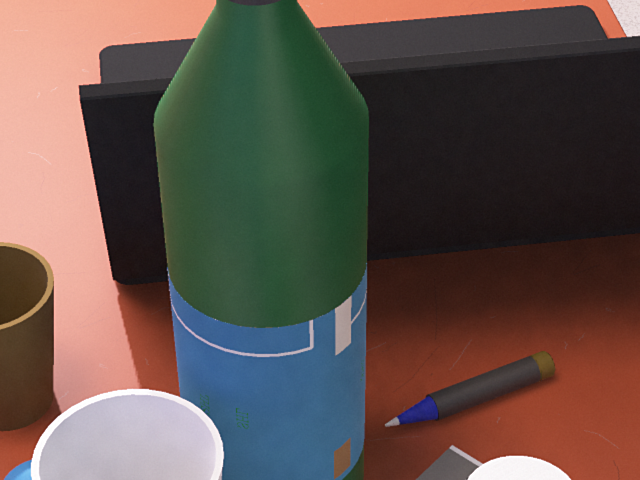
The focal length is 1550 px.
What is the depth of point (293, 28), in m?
0.592
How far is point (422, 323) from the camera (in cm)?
87.4
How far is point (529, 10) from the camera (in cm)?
109.6
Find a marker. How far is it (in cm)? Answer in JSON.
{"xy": [479, 389], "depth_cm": 81.7}
